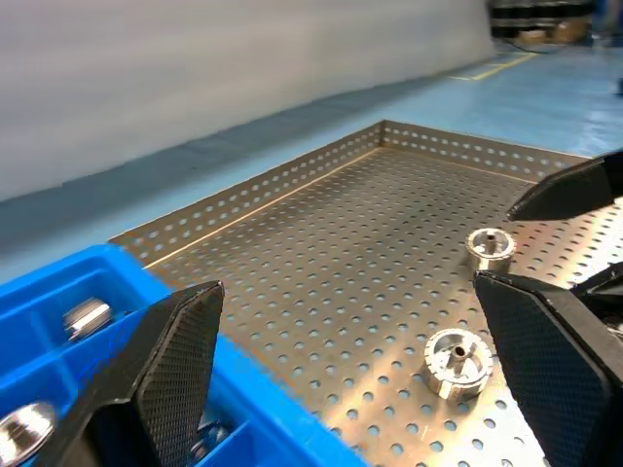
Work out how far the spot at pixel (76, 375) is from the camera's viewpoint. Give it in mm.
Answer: ~218 millimetres
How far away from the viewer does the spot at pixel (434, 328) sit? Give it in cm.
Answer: ~27.7 centimetres
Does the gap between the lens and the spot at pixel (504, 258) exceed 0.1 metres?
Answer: yes
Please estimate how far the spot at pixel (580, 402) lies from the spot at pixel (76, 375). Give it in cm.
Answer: ~24.3 centimetres
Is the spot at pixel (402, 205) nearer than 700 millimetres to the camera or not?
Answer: yes
